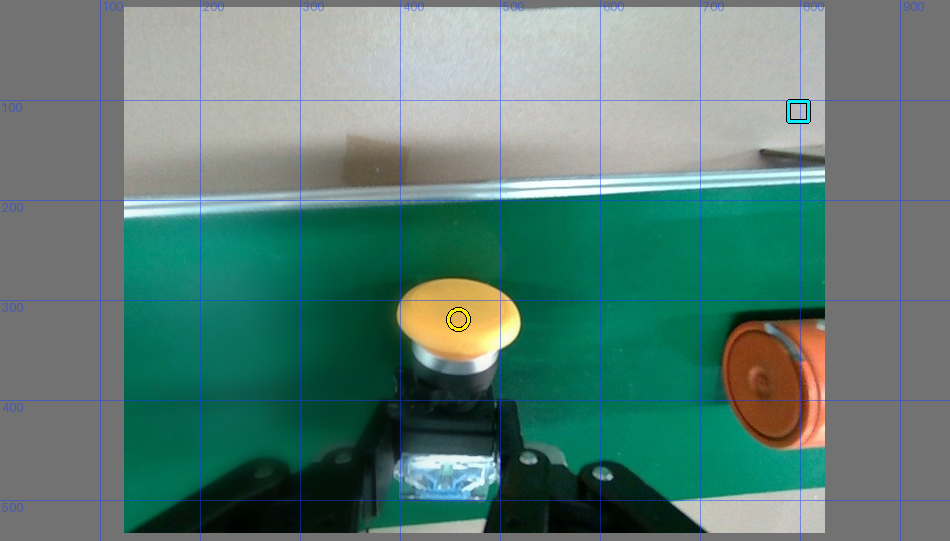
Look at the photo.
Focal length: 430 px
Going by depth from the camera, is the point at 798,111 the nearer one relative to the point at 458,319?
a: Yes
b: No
b: No
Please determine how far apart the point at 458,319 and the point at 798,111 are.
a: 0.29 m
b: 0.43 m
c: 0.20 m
c: 0.20 m
